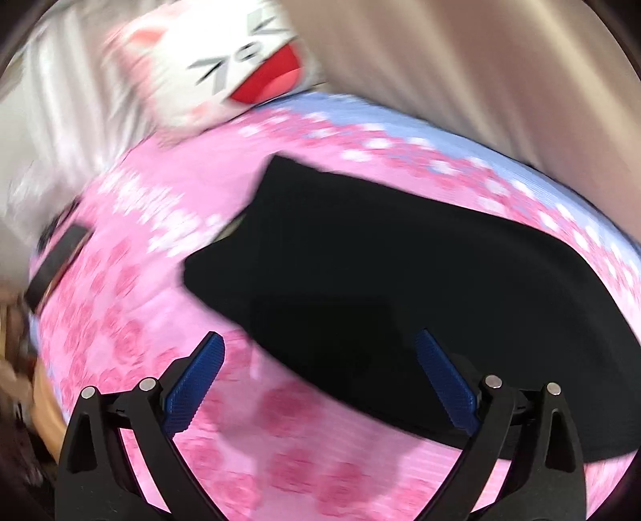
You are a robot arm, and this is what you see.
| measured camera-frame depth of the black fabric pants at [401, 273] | 0.180 m |
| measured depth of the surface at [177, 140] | 0.386 m |
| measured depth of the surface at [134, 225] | 0.249 m |
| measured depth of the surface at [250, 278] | 0.186 m |
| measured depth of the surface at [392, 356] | 0.149 m |
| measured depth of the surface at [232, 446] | 0.123 m |
